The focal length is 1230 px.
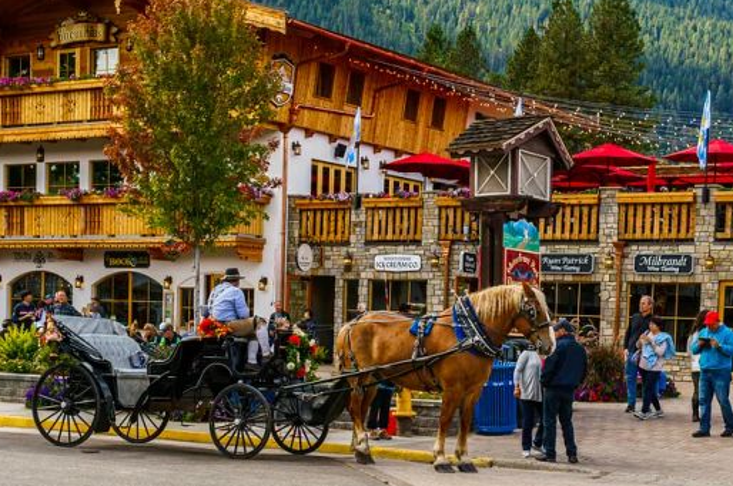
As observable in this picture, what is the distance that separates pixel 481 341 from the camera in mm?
13124

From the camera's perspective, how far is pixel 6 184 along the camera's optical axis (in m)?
35.5

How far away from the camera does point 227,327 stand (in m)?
13.8

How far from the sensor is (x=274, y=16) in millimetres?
29546

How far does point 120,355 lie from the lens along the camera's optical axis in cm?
1497

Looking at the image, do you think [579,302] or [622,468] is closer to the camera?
[622,468]

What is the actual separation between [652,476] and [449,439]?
3.21 m

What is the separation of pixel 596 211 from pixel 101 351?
15.9m

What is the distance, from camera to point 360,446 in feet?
45.0

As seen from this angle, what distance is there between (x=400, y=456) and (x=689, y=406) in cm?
818

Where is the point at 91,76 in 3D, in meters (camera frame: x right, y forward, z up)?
(-7.27, 32.32, 4.42)

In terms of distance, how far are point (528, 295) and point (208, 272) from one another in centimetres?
1978

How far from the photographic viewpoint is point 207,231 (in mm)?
23843

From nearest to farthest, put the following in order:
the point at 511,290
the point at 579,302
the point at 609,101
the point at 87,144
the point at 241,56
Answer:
the point at 511,290 → the point at 241,56 → the point at 579,302 → the point at 87,144 → the point at 609,101

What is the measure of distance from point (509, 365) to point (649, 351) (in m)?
3.07

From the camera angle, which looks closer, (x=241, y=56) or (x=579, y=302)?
(x=241, y=56)

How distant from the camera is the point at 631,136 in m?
40.2

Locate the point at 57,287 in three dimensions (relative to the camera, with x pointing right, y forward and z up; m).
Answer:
(-8.74, 34.57, -1.25)

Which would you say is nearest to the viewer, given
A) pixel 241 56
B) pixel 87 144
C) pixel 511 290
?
pixel 511 290

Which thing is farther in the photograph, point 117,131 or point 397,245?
point 397,245

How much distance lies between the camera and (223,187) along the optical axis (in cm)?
2355

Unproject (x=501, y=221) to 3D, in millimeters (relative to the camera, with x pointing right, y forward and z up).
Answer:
(1997, 18250, 318)

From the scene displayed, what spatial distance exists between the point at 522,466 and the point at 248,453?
3123mm
